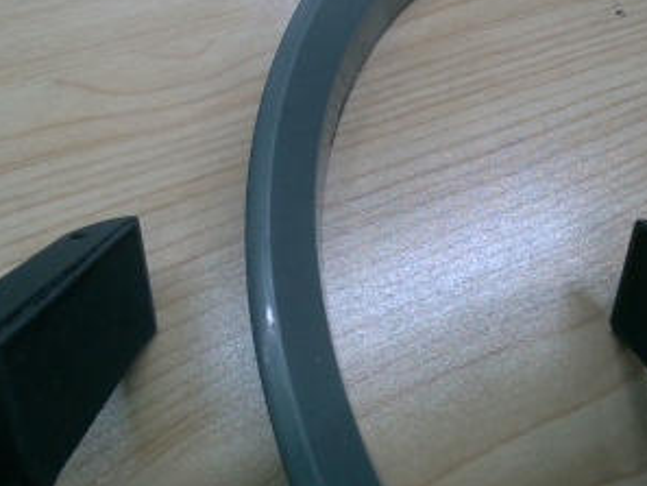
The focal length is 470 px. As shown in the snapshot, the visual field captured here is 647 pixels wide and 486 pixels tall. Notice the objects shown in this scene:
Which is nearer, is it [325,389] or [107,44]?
[325,389]

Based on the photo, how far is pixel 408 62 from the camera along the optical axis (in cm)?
12.2

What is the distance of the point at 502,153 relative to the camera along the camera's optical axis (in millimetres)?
110

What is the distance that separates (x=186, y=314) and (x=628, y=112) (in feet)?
0.380

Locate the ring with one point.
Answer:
(288, 266)

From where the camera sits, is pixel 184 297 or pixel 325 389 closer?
pixel 325 389

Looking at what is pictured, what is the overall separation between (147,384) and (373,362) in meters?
0.044

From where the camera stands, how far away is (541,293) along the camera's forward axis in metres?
0.097

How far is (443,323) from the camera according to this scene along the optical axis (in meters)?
0.095

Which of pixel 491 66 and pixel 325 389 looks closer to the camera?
pixel 325 389

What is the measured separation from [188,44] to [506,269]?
99 millimetres

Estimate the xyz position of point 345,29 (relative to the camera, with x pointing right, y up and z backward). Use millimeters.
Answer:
(5, 46, -103)

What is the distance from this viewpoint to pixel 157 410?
0.091 metres

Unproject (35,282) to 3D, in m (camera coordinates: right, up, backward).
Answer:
(-0.038, -0.005, -0.065)

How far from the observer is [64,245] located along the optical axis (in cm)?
7.6

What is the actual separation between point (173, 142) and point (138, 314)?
0.049 metres

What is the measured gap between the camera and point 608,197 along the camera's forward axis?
0.105 metres

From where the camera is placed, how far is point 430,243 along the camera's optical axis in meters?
0.102
